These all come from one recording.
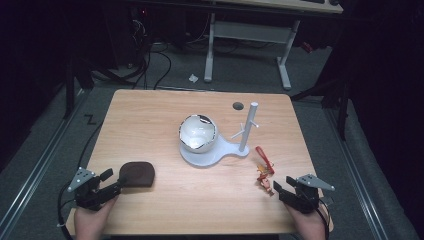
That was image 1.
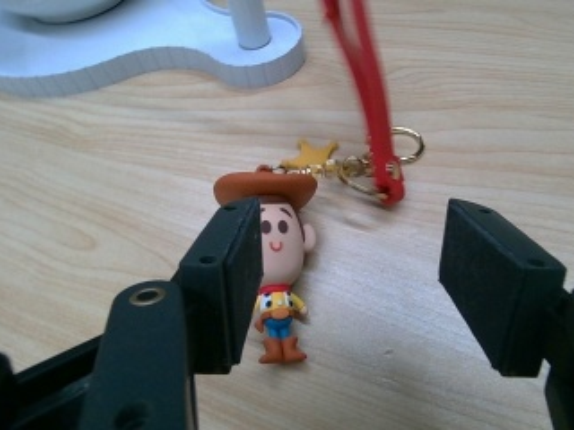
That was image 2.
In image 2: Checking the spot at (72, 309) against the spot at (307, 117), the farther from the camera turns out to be the spot at (307, 117).
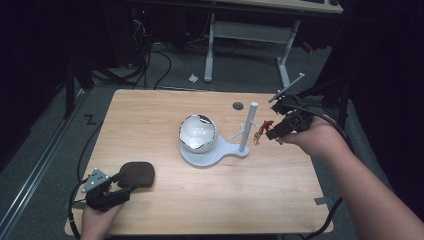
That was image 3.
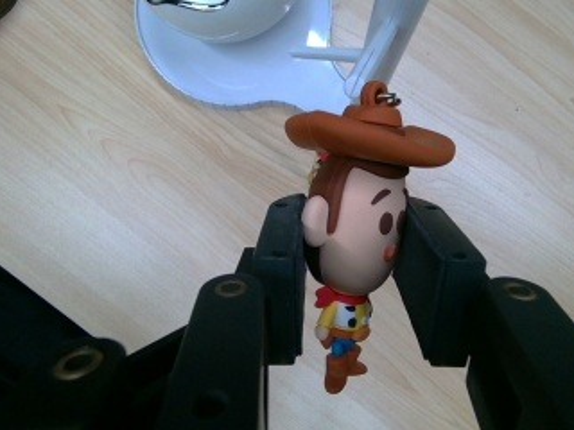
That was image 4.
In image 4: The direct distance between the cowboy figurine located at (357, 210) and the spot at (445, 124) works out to 289 mm.
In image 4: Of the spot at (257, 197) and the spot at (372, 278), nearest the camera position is the spot at (372, 278).
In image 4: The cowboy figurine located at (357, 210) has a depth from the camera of 89 mm.
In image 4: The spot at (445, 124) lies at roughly 337 mm from the camera.
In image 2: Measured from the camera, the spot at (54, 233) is 189 mm away.
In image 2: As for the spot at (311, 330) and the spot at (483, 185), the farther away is the spot at (483, 185).
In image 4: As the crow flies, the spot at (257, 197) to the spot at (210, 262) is 69 mm.
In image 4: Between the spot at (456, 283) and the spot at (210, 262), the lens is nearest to the spot at (456, 283).
